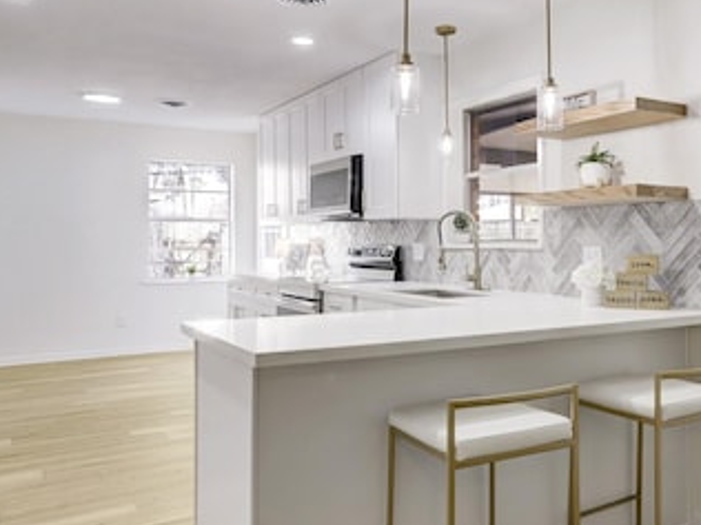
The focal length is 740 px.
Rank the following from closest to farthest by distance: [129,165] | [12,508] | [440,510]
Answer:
[440,510] < [12,508] < [129,165]

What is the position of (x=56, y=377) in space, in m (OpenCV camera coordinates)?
(-2.40, 0.94, 6.50)

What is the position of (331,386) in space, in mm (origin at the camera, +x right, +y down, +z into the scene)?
(-44, 343, 2092)

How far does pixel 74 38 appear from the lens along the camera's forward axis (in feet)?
14.5

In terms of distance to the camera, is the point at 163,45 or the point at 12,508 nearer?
the point at 12,508

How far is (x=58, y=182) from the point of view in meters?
7.37

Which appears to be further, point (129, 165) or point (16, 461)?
point (129, 165)

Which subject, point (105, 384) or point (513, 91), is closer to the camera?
point (513, 91)

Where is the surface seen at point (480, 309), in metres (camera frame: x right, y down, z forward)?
(0.55, 0.19, 3.05)

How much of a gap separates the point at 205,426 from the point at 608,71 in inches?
89.2

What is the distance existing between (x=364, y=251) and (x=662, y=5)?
289 cm

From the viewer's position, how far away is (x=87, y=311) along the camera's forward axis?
749cm

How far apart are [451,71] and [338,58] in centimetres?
79

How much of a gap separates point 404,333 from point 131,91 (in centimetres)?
444

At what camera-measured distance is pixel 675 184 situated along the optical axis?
2.88m

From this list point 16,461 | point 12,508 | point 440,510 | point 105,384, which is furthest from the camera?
point 105,384

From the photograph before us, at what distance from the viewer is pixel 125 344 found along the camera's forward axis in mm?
7666

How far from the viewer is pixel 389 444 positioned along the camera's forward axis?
216 centimetres

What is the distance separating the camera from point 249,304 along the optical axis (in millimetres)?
5900

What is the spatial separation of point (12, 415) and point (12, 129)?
123 inches

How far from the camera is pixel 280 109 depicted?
636 centimetres

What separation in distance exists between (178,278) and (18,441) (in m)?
3.52

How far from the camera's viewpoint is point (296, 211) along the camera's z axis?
606cm
